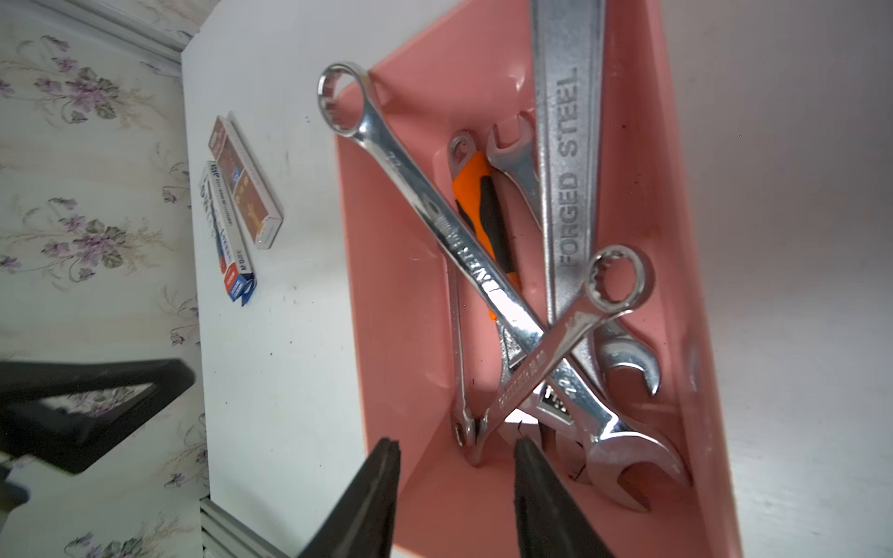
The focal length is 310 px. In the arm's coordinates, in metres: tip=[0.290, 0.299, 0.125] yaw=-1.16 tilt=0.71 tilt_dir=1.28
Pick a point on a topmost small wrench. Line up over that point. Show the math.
Topmost small wrench: at (555, 357)
Where the gripper would land: (528, 385)
Gap right in the image ≈ 0.015 m
Gap up in the image ≈ 0.017 m
Image right, in the arm's axes = (cos(yaw), sin(yaw)) = (cos(-1.16), sin(-1.16)) = (0.399, -0.917)
Image up, in the arm's axes = (-sin(yaw), cos(yaw)) = (0.917, 0.399)
Move = gap right × image right + gap up × image up = 0.015 × (0.399, -0.917) + 0.017 × (0.917, 0.399) = (0.022, -0.007) m
Goal = tip + move = (0.290, 0.299) + (0.022, -0.007) = (0.312, 0.292) m
Distance to move = √(0.022² + (-0.007)²) = 0.023 m
Lined up to begin with (within 0.02 m)? 0.023 ≥ 0.02, so no
